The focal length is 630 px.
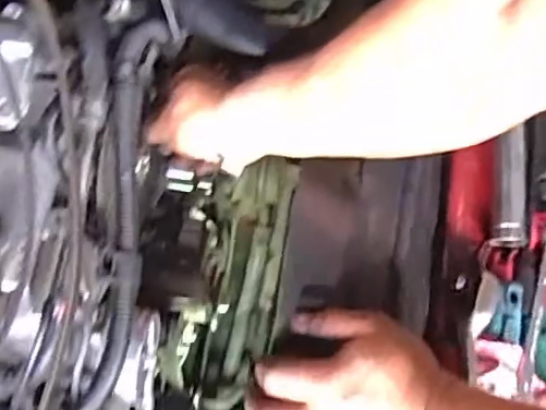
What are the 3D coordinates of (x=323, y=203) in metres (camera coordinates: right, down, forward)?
(0.040, -0.001, 0.528)

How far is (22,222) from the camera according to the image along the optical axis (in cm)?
48.5

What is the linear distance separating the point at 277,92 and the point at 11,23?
20.7 centimetres

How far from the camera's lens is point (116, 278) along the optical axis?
1.459 ft

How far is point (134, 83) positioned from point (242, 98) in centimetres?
8.3

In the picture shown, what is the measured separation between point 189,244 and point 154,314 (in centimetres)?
28.5

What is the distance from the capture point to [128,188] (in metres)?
0.459

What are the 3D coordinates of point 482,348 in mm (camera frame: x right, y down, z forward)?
(153, 106, 476)

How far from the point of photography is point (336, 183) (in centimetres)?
52.8

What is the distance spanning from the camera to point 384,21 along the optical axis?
0.385 meters

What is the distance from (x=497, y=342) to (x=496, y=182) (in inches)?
5.09

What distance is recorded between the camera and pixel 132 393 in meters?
0.491

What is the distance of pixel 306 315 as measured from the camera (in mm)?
449

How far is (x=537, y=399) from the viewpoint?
485 mm

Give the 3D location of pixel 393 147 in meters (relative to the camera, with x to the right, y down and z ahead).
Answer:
(0.079, -0.038, 0.430)

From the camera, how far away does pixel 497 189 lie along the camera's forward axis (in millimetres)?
522

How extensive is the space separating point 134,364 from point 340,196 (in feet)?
0.710
